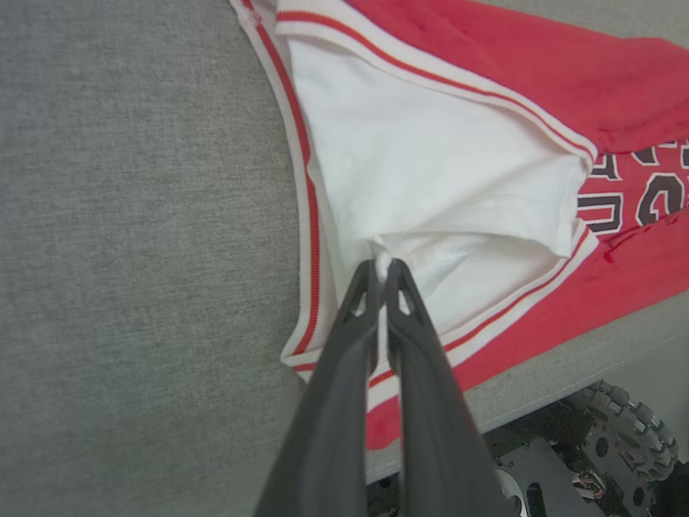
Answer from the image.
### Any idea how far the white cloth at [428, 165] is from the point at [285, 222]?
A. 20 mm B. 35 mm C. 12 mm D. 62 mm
D. 62 mm

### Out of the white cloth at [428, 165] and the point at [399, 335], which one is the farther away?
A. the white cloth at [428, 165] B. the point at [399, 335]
A. the white cloth at [428, 165]

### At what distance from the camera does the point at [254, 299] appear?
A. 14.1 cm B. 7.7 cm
A. 14.1 cm

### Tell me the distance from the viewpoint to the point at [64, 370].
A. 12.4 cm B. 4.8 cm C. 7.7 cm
A. 12.4 cm

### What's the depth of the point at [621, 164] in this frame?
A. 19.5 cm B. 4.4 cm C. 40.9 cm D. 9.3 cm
A. 19.5 cm

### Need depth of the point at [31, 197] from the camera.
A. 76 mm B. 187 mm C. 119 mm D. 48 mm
C. 119 mm

